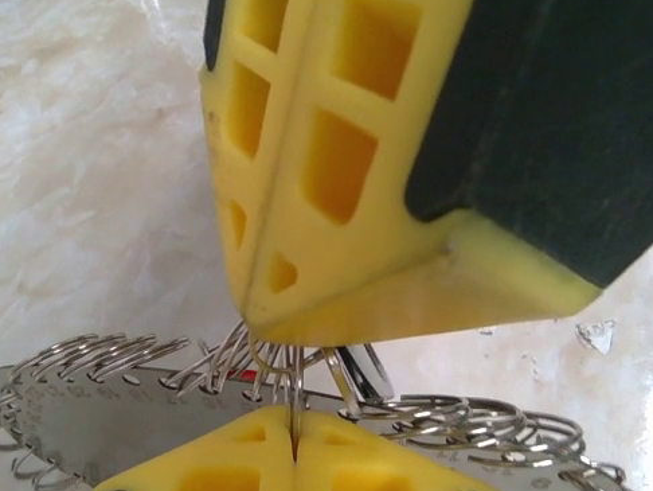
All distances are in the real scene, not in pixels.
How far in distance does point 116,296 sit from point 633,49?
249 mm

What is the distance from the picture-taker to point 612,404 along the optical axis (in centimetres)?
20.6

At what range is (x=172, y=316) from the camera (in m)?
0.243

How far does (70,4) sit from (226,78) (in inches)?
17.37

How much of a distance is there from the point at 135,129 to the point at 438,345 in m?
0.223

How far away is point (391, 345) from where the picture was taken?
0.228 meters

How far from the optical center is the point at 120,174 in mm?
300

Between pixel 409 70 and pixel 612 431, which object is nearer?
pixel 409 70

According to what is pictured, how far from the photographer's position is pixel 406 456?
7.5 cm

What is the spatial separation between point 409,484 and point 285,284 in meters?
0.032

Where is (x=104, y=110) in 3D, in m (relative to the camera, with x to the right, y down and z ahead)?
(-0.145, -0.088, 0.335)

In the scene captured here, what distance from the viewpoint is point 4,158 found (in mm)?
318

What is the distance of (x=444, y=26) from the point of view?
4.0 centimetres

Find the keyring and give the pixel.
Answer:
(120, 355)

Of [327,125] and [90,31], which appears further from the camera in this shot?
[90,31]

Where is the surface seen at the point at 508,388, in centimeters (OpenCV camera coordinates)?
(7.2, 5.6, 21.3)

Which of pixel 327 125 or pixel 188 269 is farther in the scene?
pixel 188 269

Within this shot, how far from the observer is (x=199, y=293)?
24.9cm
